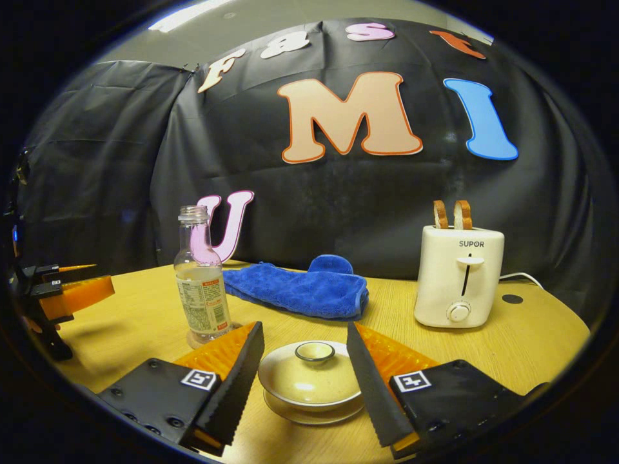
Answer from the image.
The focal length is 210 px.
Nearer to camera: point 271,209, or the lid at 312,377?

lid at 312,377

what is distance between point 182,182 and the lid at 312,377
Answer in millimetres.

954

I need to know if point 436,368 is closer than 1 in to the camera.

No.

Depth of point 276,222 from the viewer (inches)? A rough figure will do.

25

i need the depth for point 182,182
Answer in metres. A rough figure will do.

0.78

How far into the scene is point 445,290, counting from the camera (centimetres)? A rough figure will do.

24

